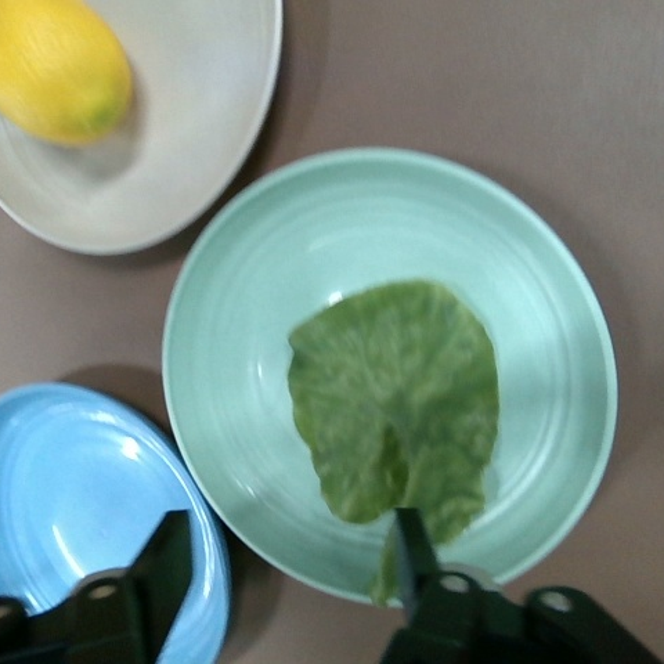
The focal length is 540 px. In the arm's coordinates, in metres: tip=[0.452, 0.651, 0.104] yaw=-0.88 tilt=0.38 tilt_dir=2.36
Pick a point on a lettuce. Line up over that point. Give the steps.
Lettuce: at (401, 401)
Where the gripper would land: (367, 445)
Gap right in the image ≈ 0.015 m
Gap up in the image ≈ 0.020 m
Image right, in the arm's axes = (cos(yaw), sin(yaw)) = (cos(-0.88), sin(-0.88)) = (0.637, -0.771)
Image up, in the arm's axes = (-sin(yaw), cos(yaw)) = (0.771, 0.637)
Move = gap right × image right + gap up × image up = 0.015 × (0.637, -0.771) + 0.020 × (0.771, 0.637) = (0.025, 0.001) m
Goal = tip + move = (0.452, 0.651) + (0.025, 0.001) = (0.477, 0.652) m
Length of the move = √(0.025² + 0.001²) = 0.025 m
Lined up already (within 0.02 m)? 0.025 ≥ 0.02, so no
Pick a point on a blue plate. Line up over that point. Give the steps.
Blue plate: at (50, 500)
Where the gripper would land: (367, 445)
Gap right in the image ≈ -0.206 m
Gap up in the image ≈ -0.066 m
Image right, in the arm's axes = (cos(yaw), sin(yaw)) = (cos(-0.88), sin(-0.88)) = (0.637, -0.771)
Image up, in the arm's axes = (-sin(yaw), cos(yaw)) = (0.771, 0.637)
Move = gap right × image right + gap up × image up = -0.206 × (0.637, -0.771) + (-0.066) × (0.771, 0.637) = (-0.182, 0.117) m
Goal = tip + move = (0.452, 0.651) + (-0.182, 0.117) = (0.270, 0.768) m
Length of the move = √((-0.182)² + 0.117²) = 0.216 m
Lined up already (within 0.02 m)? 0.216 ≥ 0.02, so no
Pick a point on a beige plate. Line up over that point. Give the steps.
Beige plate: at (194, 125)
Where the gripper would land: (367, 445)
Gap right in the image ≈ -0.090 m
Gap up in the image ≈ 0.145 m
Image right, in the arm's axes = (cos(yaw), sin(yaw)) = (cos(-0.88), sin(-0.88)) = (0.637, -0.771)
Image up, in the arm's axes = (-sin(yaw), cos(yaw)) = (0.771, 0.637)
Move = gap right × image right + gap up × image up = -0.090 × (0.637, -0.771) + 0.145 × (0.771, 0.637) = (0.054, 0.162) m
Goal = tip + move = (0.452, 0.651) + (0.054, 0.162) = (0.506, 0.813) m
Length of the move = √(0.054² + 0.162²) = 0.171 m
Lined up already (within 0.02 m)? 0.171 ≥ 0.02, so no
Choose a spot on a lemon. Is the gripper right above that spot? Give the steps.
Lemon: at (42, 62)
Where the gripper would land: (367, 445)
Gap right in the image ≈ -0.129 m
Gap up in the image ≈ 0.162 m
Image right, in the arm's axes = (cos(yaw), sin(yaw)) = (cos(-0.88), sin(-0.88)) = (0.637, -0.771)
Image up, in the arm's axes = (-sin(yaw), cos(yaw)) = (0.771, 0.637)
Move = gap right × image right + gap up × image up = -0.129 × (0.637, -0.771) + 0.162 × (0.771, 0.637) = (0.043, 0.203) m
Goal = tip + move = (0.452, 0.651) + (0.043, 0.203) = (0.495, 0.854) m
Length of the move = √(0.043² + 0.203²) = 0.208 m
Lined up (within 0.02 m)? 0.208 ≥ 0.02, so no
